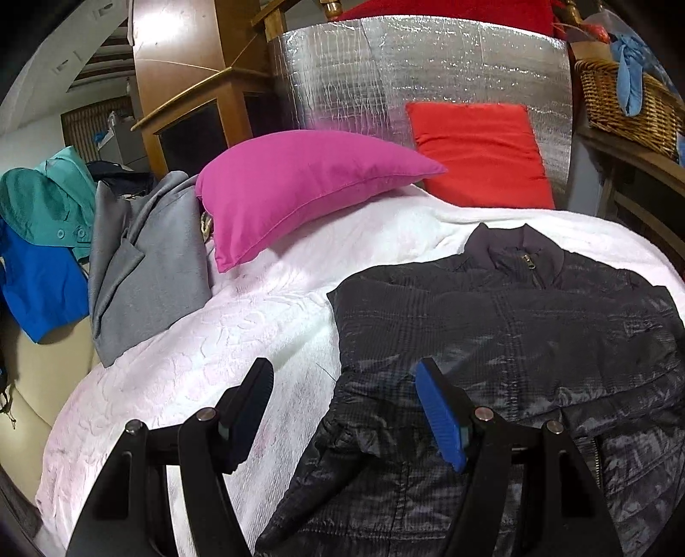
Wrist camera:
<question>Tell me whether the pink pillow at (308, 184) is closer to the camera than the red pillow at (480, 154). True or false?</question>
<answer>True</answer>
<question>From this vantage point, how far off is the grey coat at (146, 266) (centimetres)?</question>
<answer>Approximately 38.0 cm</answer>
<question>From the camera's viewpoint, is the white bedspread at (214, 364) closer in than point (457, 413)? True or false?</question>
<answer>False</answer>
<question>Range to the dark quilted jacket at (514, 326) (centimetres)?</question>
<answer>Approximately 18.7 cm</answer>
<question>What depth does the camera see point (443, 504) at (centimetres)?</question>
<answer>Approximately 12.4 cm</answer>
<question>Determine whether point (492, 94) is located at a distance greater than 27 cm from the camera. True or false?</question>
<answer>True</answer>
